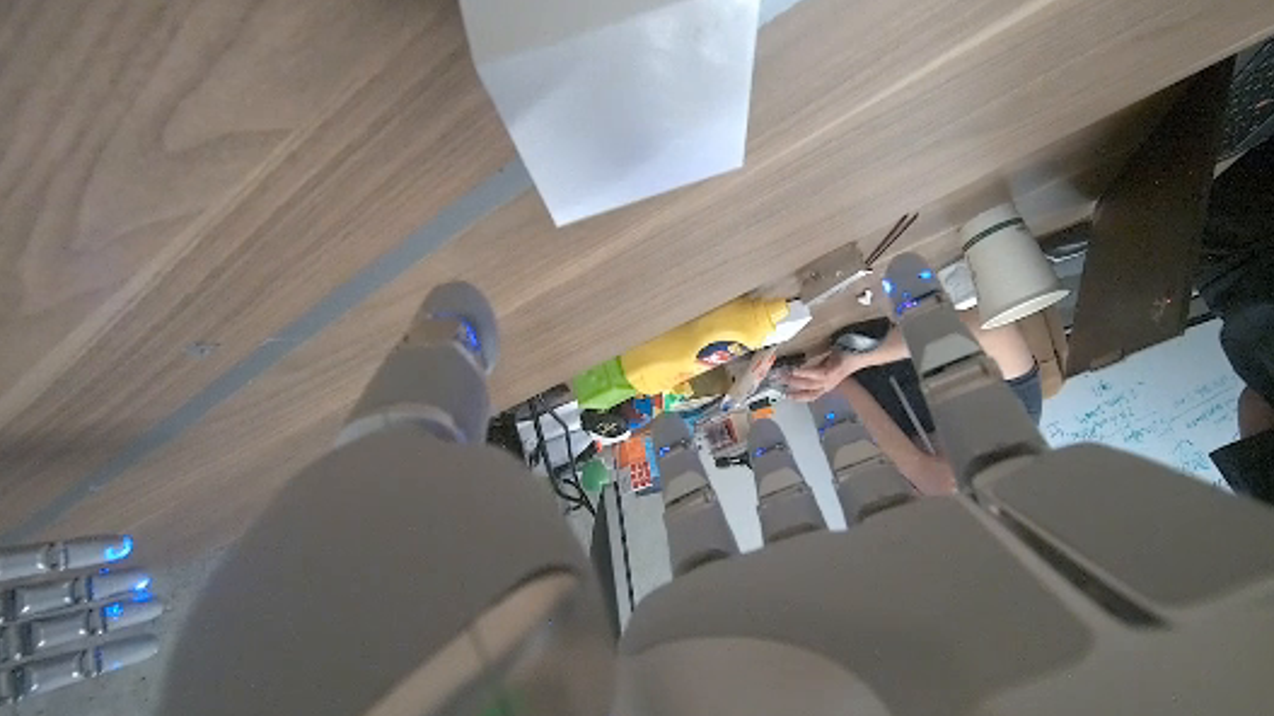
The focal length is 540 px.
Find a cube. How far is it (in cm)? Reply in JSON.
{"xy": [610, 68], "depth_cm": 12.4}
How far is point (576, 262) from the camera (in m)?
0.338
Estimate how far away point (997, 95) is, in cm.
31.3
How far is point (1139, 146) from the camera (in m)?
0.563
